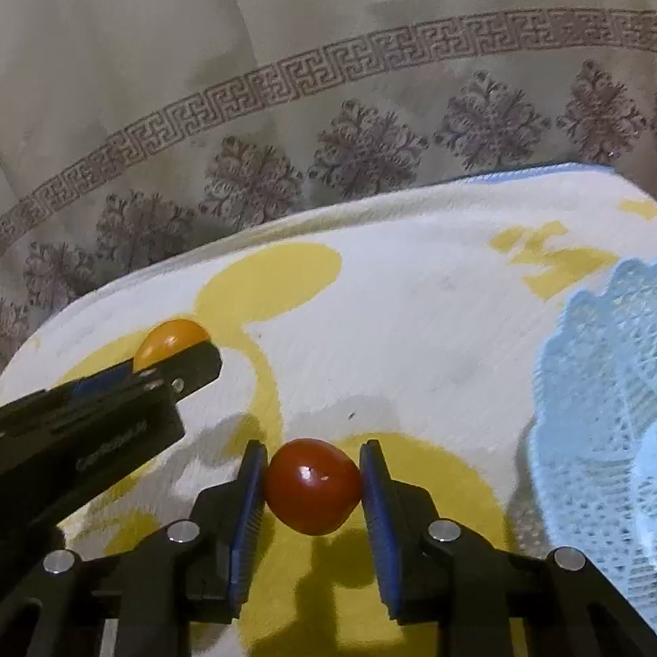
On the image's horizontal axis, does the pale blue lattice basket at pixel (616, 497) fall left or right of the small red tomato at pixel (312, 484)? Right
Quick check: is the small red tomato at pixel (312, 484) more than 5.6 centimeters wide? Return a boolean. False
